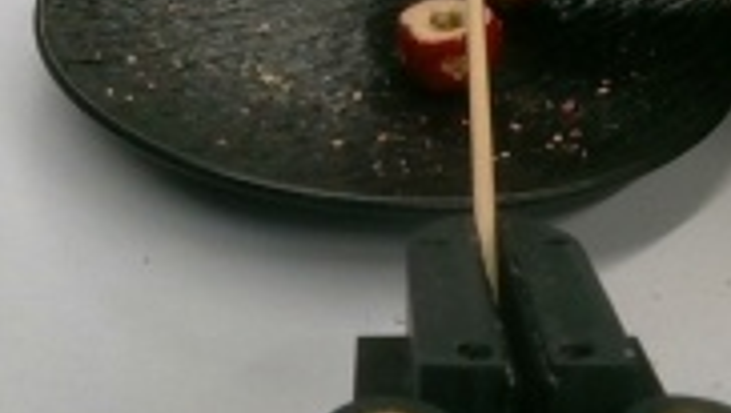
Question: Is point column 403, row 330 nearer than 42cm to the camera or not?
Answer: yes

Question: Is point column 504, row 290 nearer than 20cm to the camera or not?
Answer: yes

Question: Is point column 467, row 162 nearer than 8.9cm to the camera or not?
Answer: no

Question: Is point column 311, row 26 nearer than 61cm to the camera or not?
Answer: yes

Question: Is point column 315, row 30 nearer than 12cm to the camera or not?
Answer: no

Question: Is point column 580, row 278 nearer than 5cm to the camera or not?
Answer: no

